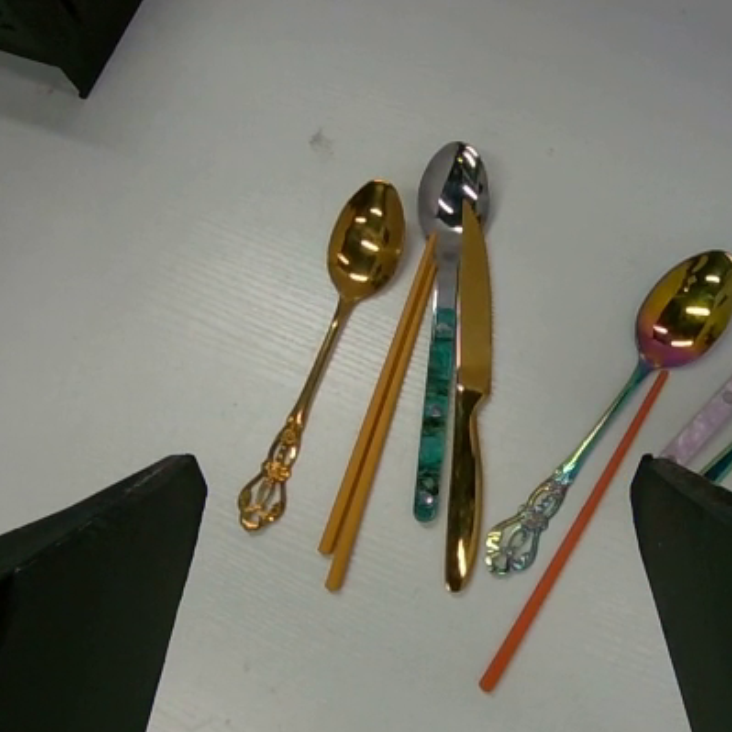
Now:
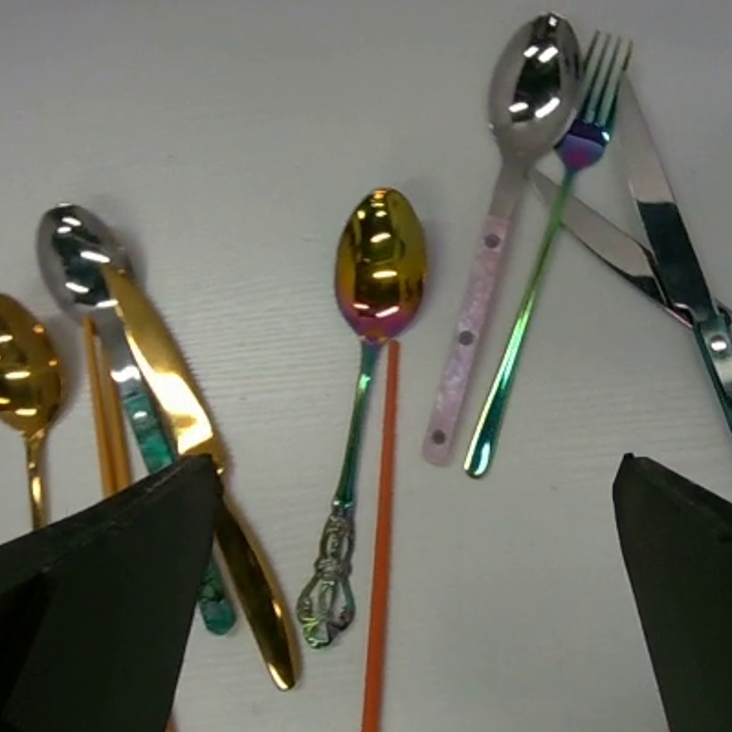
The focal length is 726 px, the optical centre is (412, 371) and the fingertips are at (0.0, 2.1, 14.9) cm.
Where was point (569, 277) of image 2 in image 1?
out of view
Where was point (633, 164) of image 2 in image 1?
out of view
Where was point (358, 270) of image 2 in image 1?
[675, 299]
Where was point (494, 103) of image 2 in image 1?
out of view
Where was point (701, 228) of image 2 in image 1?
out of view
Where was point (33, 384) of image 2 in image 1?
[378, 259]
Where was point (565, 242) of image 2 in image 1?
out of view
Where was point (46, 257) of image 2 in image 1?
[434, 174]
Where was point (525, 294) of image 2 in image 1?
out of view
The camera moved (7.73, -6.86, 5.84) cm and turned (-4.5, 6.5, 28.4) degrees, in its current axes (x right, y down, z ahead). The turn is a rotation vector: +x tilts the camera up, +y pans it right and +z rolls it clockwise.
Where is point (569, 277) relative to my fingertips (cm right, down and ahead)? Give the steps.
In image 1: out of view, so can't triangulate
Depth ≈ 33.0 cm
Right of the camera = (x − centre x) × depth ÷ focal length = (569 − 412) × 33.0 ÷ 726 = 7.1 cm
Down from the camera = (y − centre y) × depth ÷ focal length = (277 − 371) × 33.0 ÷ 726 = -4.3 cm
From the fingertips = (right, down, depth) − fingertips = (7.1, -4.3, 33.0) − (0.0, 2.1, 14.9) = (7.1, -6.4, 18.1) cm
If I closed now, would that point be between the fingertips? no
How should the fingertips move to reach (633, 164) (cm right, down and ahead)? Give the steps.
In image 1: out of view, so can't triangulate
Depth ≈ 33.4 cm
Right of the camera ≈ 10.3 cm
Down from the camera ≈ -9.6 cm
From the fingertips = (right, down, depth) − fingertips = (10.3, -9.6, 33.4) − (0.0, 2.1, 14.9) = (10.3, -11.7, 18.5) cm
If I closed now, would that point be between the fingertips? no
